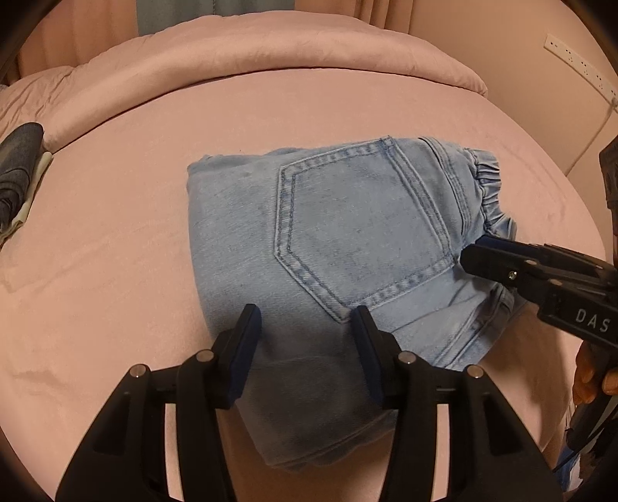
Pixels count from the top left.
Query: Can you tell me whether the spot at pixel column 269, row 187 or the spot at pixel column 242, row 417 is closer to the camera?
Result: spot at pixel column 242, row 417
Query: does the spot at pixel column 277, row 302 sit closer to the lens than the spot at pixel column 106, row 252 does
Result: yes
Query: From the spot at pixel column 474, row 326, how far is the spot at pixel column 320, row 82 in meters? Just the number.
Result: 0.357
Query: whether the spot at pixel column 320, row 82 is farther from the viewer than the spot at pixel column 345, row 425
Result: yes
